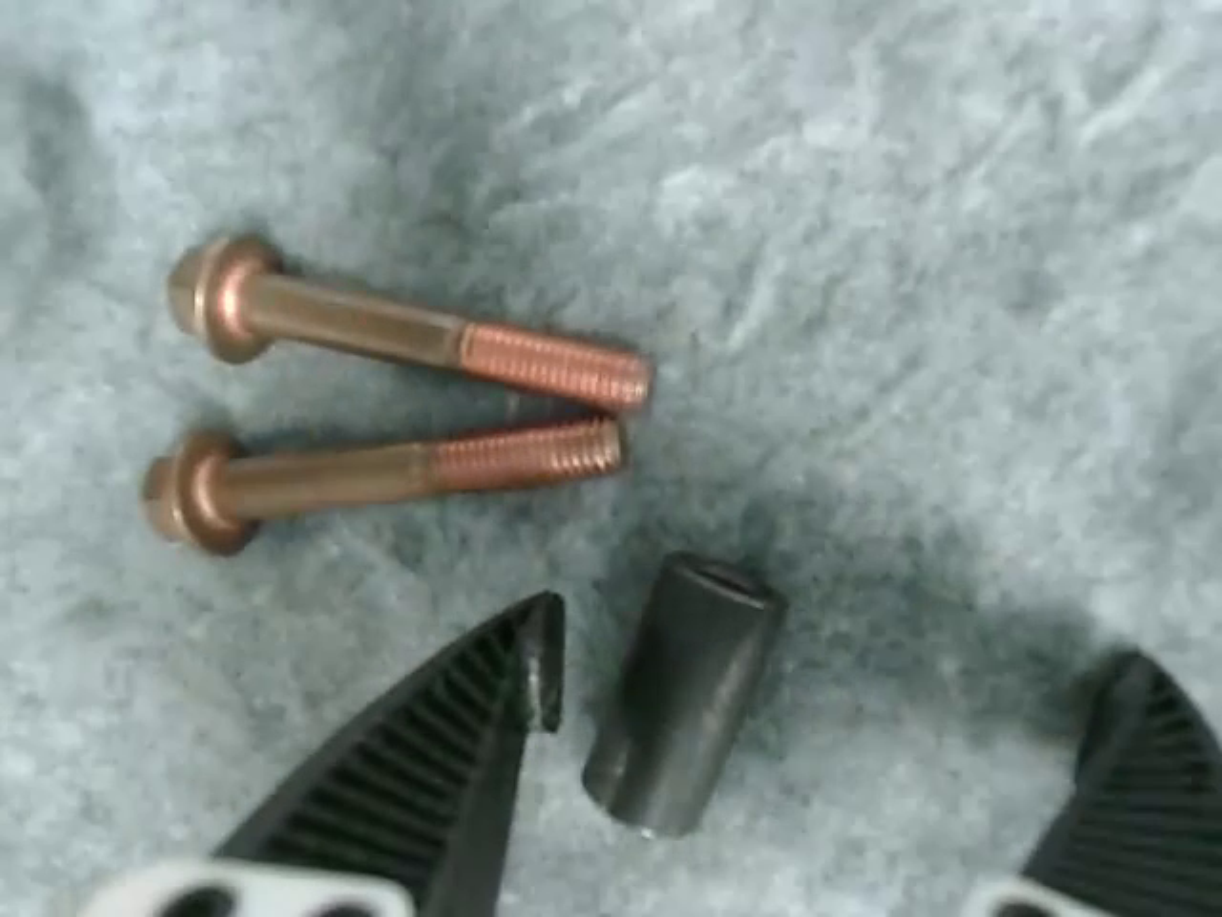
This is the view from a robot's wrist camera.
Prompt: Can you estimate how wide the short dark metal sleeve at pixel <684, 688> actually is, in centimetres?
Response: roughly 1.8 cm

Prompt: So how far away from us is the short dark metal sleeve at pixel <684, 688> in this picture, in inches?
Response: roughly 4.7 in

